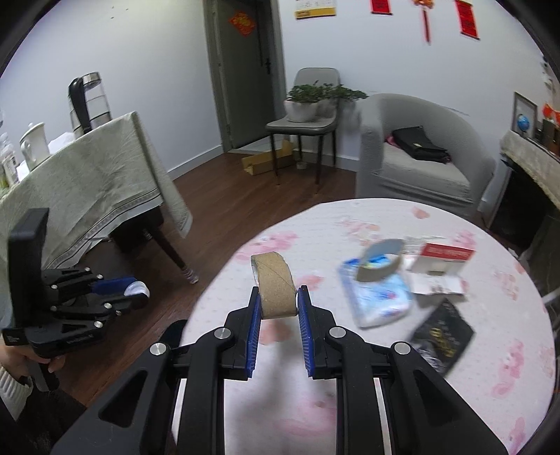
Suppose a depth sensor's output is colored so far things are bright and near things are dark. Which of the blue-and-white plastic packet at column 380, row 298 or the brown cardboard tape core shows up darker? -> the brown cardboard tape core
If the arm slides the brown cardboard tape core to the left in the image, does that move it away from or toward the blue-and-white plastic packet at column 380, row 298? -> away from
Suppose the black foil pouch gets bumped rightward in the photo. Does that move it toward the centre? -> no
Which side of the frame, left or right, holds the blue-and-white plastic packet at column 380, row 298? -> right
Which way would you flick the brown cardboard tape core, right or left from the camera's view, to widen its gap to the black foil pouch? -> left
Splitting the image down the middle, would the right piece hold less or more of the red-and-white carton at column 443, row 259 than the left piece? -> more
